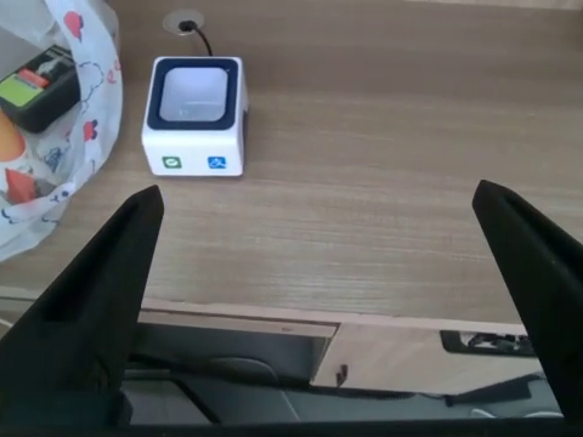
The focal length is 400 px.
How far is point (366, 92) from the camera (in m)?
0.500
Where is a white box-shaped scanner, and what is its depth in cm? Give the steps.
Position in the image: (193, 134)
Opposite edges: (194, 57), (194, 175)
Size in pixels = 175 - 57 = 118 px
Physical size ≈ 12.4 cm
Depth = focal length × physical size / size in pixels = 400 × 12.4 / 118 = 42.0 cm
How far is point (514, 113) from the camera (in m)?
0.490
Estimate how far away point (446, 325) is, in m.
0.370
